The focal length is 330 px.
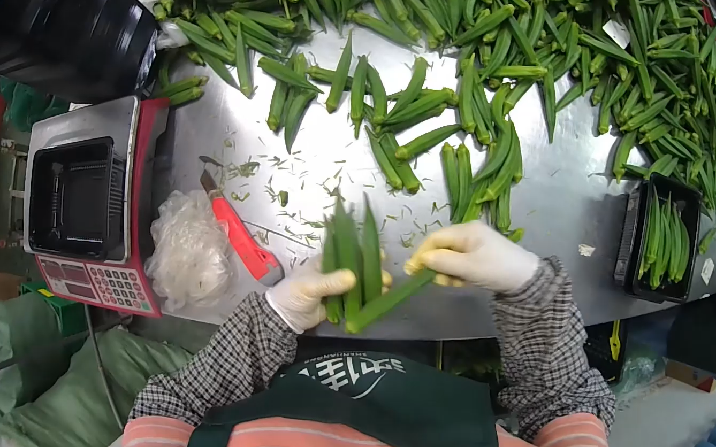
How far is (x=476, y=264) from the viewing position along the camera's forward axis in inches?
10.96

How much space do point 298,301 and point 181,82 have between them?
0.383m

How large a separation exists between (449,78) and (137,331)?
170.3 cm

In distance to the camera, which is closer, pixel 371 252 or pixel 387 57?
pixel 371 252

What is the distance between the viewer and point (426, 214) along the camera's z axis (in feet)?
1.443

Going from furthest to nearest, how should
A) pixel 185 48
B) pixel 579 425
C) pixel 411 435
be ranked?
pixel 185 48 > pixel 579 425 > pixel 411 435

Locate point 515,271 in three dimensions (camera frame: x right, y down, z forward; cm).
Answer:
(14.1, 4.6, 27.1)

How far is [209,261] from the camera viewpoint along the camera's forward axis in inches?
16.13

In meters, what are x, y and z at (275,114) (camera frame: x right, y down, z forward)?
(-0.117, -0.147, 0.425)

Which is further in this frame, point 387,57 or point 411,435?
point 387,57

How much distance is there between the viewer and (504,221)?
420mm

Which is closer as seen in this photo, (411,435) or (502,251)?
(411,435)

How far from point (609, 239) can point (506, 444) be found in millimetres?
415

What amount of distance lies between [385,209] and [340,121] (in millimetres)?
139

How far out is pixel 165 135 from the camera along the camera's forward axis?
0.438 meters

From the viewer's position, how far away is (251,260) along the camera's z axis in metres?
0.425

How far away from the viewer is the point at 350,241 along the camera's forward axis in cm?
33.8

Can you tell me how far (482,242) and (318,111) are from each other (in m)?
0.297

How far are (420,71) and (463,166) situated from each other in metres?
0.150

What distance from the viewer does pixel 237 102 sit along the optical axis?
449 millimetres

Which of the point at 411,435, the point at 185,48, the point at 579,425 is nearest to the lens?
the point at 411,435

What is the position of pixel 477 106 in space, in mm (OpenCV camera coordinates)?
(168, -167, 423)

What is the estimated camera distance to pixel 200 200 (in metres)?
0.427
